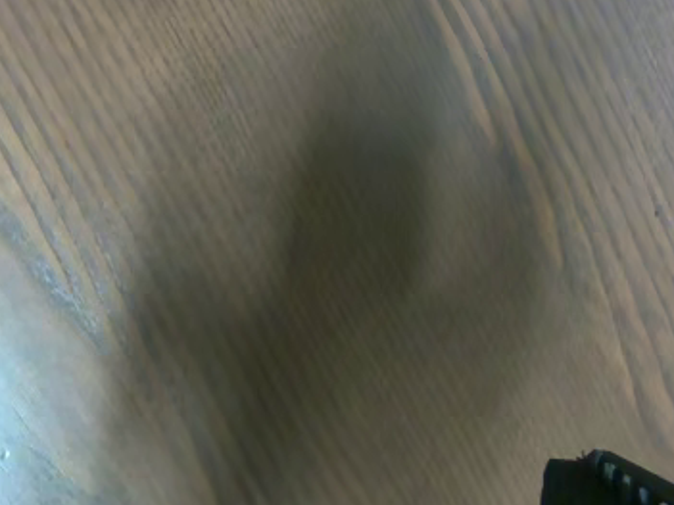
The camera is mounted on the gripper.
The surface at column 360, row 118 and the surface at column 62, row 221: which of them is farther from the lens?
The surface at column 360, row 118, it's more distant.
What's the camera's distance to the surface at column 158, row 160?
About 0.222 m.
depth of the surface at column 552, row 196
Close to 0.290 m.
